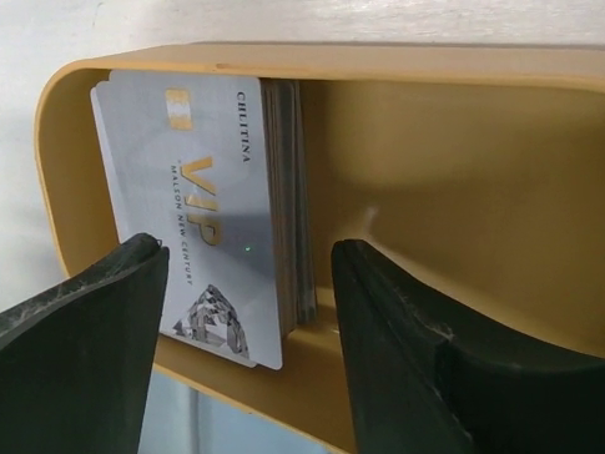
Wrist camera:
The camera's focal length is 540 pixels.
In the photo, the silvery VIP card near column 177, row 121 is found to the left of the gripper.
The axial distance from the jaws to the silvery VIP card near column 177, row 121 is 2.5 centimeters.
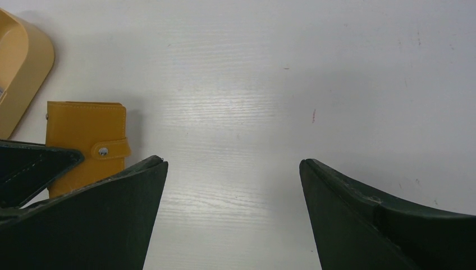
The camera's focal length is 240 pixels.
In the photo, the tan-orange card holder near column 86, row 124 is found to the left of the gripper.
The axial distance from the jaws to the tan-orange card holder near column 86, row 124 is 9.4 centimeters.
